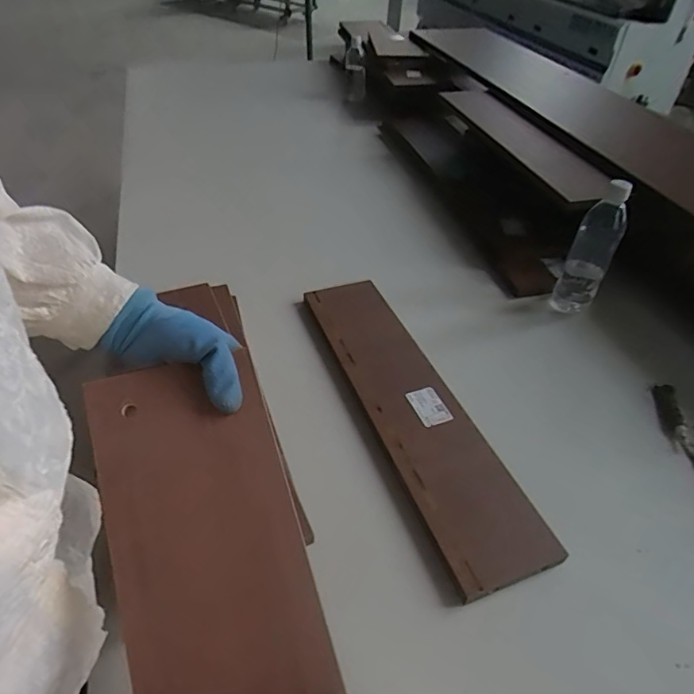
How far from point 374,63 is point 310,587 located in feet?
5.391

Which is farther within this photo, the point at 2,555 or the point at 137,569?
the point at 137,569

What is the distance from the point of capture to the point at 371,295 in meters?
0.831

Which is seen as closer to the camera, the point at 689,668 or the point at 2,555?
the point at 2,555

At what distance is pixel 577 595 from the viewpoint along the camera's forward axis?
0.526 metres

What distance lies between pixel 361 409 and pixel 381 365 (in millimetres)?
92

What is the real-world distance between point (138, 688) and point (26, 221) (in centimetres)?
34.8

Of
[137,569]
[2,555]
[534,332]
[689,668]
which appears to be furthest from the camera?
[534,332]

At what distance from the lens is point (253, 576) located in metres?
0.378

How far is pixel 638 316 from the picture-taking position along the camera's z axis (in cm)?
93.9

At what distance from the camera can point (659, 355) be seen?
922 mm

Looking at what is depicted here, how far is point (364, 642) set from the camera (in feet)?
1.584

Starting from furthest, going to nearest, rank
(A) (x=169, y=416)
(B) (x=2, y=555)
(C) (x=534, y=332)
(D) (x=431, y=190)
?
(D) (x=431, y=190) → (C) (x=534, y=332) → (A) (x=169, y=416) → (B) (x=2, y=555)

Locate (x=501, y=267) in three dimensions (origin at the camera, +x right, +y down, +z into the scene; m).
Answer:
(0.299, -0.154, 0.959)

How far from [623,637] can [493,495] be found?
0.582 feet

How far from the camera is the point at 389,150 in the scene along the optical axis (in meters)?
1.364

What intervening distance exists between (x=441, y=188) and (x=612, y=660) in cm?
97.8

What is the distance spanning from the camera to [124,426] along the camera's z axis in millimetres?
400

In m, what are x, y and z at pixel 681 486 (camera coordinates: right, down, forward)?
(0.411, 0.171, 0.608)

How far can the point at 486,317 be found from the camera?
85.1cm

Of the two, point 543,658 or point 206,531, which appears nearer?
point 206,531

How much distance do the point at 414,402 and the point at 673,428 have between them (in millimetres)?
360

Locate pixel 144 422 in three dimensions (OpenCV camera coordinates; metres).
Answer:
(-0.165, 0.062, 0.404)
